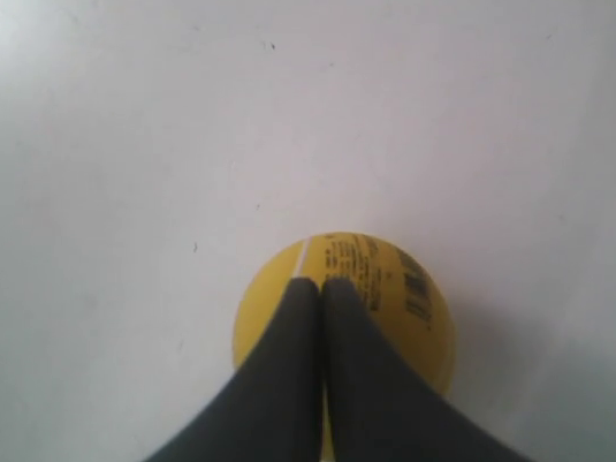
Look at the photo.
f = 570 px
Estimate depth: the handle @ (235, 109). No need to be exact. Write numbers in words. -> Not in the image
